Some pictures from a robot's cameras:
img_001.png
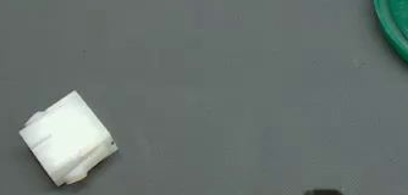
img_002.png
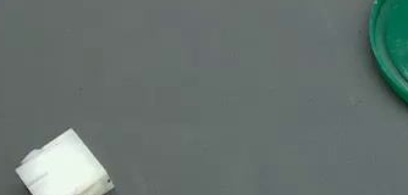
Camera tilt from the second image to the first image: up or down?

down

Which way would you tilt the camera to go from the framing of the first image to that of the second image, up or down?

up

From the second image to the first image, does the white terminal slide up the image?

yes

